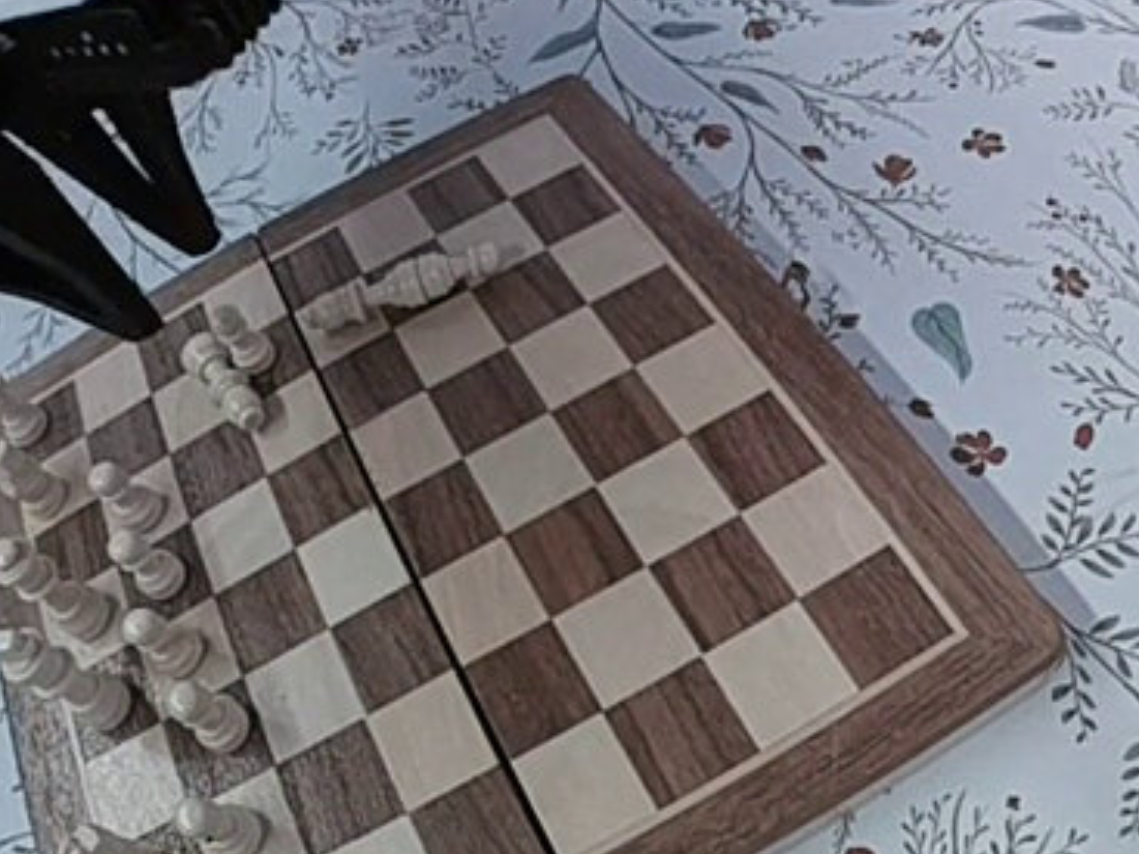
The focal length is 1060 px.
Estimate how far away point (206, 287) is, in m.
0.386
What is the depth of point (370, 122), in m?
0.454
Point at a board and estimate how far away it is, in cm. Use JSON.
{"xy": [575, 588], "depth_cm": 28.9}
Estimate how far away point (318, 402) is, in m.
0.344
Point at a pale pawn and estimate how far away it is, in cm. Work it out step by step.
Pixel: (169, 644)
Edge pixels: (134, 611), (191, 668)
Size in the image = √((191 − 134)² + (668 − 611)²) = 81 px
Real size ≈ 2.4 cm
Depth = focal length × real size ÷ size in the image = 1060 × 2.4 ÷ 81 = 31.4 cm
